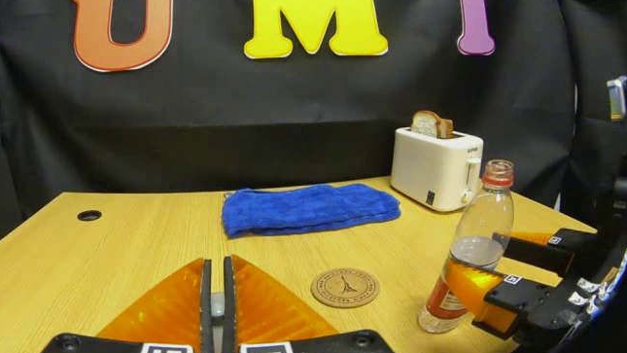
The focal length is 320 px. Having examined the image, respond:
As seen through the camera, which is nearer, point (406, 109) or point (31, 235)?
point (31, 235)

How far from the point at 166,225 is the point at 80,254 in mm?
176

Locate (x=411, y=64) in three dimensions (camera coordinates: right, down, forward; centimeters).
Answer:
(25.7, -29.0, 68.6)

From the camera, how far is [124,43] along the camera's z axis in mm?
541

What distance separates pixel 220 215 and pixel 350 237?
0.253 m

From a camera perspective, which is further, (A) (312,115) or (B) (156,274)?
(A) (312,115)

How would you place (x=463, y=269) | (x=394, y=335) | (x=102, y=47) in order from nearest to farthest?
(x=463, y=269)
(x=394, y=335)
(x=102, y=47)

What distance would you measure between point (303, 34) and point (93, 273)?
2.191 ft

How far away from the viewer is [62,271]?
313 millimetres

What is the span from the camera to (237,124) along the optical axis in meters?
0.638

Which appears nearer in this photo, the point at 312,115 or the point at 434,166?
the point at 434,166

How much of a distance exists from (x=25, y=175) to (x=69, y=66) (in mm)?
369

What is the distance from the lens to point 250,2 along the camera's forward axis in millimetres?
584

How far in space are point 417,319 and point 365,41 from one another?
2.078ft

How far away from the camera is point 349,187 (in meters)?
0.661

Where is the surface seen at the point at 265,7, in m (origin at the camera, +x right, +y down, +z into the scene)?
(-0.086, -0.429, 0.592)

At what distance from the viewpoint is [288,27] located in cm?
61.7

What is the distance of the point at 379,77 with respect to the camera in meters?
0.683

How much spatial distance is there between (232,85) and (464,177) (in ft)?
1.763

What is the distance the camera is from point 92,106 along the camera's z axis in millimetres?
550

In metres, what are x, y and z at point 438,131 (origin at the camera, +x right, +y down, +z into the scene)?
(0.275, -0.094, 0.620)

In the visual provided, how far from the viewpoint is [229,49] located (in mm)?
603

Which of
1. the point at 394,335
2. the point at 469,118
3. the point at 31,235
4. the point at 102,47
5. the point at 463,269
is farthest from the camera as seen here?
the point at 469,118
